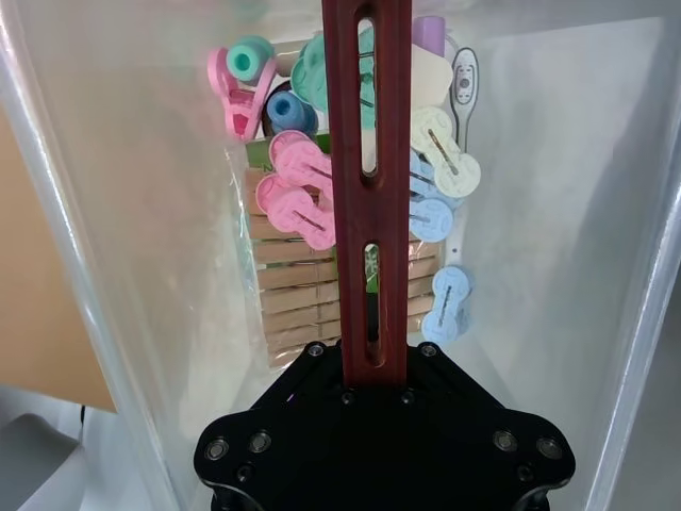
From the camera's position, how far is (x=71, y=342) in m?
0.457

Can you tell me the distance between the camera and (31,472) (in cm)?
46.8

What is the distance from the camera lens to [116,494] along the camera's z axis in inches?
25.90

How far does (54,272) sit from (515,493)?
1.567 ft

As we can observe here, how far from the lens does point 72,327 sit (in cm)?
45.2

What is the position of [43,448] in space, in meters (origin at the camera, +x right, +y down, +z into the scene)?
(-0.352, 0.230, 0.493)

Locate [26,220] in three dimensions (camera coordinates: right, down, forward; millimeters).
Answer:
(-313, -35, 415)

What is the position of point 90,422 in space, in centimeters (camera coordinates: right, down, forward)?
(-38.6, 25.9, 64.5)

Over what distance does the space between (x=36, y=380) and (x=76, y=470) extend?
0.133 m

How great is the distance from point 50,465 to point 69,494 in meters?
0.066

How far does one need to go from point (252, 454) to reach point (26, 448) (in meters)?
0.536

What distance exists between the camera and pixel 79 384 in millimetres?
472

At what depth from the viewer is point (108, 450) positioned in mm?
650

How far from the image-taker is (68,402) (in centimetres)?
63.0

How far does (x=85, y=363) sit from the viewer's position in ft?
1.524

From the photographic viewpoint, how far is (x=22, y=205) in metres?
0.410
